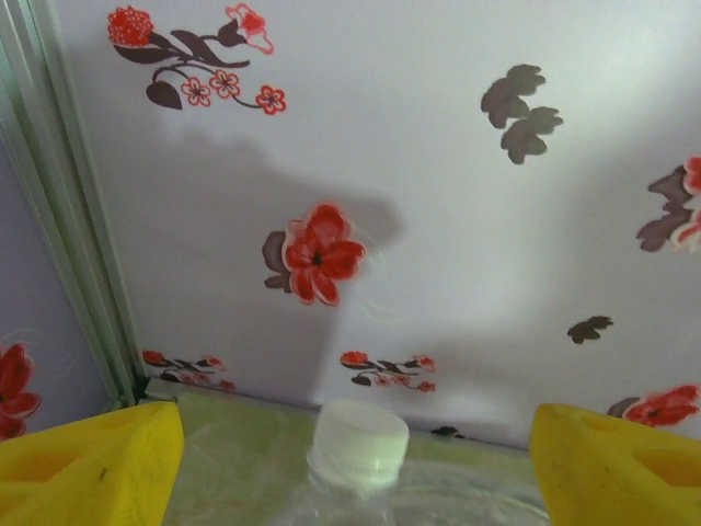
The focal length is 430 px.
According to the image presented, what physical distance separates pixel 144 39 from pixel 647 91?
319mm

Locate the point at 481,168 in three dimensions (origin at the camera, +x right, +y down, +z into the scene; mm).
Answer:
(94, -68, 309)

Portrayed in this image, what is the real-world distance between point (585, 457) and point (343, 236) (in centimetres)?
29.9

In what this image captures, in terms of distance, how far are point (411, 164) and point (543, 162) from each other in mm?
93

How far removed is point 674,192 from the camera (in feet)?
1.000

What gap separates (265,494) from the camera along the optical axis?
454 millimetres

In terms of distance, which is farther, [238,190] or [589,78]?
[238,190]

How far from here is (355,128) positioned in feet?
0.980

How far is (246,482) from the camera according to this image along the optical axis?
1.504 feet

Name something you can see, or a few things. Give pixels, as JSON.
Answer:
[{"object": "white bottle cap", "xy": [359, 438]}]

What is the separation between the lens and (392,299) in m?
0.407

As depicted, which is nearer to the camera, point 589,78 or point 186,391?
point 589,78

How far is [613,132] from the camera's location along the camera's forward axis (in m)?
0.282

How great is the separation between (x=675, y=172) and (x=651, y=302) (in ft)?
0.437

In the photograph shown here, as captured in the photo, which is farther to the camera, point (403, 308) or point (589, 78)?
point (403, 308)

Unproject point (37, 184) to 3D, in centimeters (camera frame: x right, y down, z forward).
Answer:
(-23.5, -5.9, 32.0)

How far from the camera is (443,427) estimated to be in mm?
548

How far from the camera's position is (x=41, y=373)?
0.384 metres
